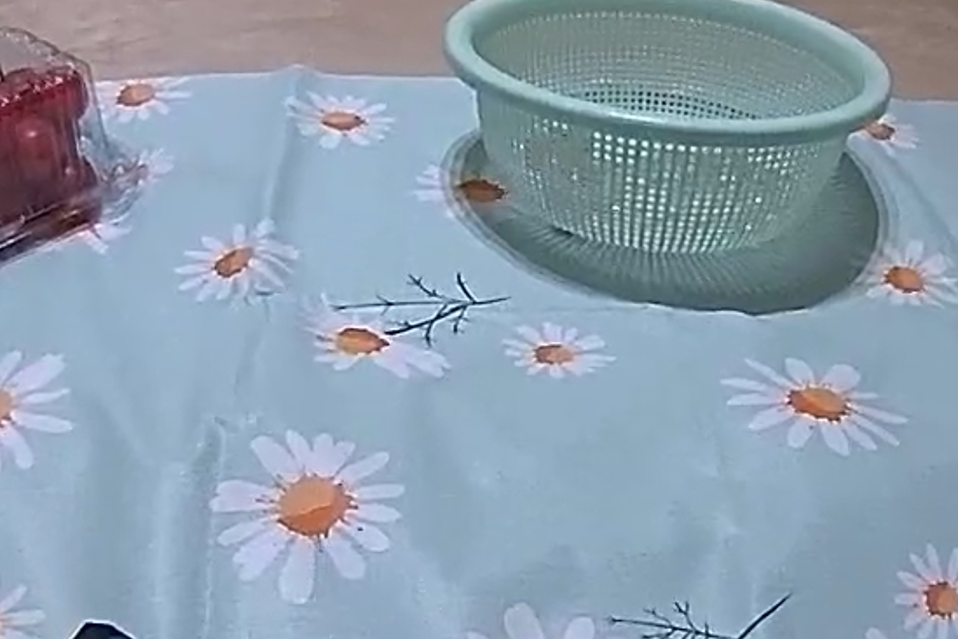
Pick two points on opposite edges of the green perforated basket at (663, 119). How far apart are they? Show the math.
Real span ~ 15.1 cm
Opposite edges: (476, 95), (843, 141)
Span in the image = sqrt((843 - 476)**2 + (141 - 95)**2) = 370 px
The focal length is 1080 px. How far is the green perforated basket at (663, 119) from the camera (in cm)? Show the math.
Depth = focal length * real span / span in the image = 1080 * 15.1 / 370 = 44.1 cm
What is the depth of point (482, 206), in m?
0.498
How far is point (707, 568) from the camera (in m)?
0.324
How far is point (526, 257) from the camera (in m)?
0.467
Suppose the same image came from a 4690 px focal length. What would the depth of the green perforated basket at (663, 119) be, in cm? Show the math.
Depth = focal length * real span / span in the image = 4690 * 15.1 / 370 = 191.4 cm
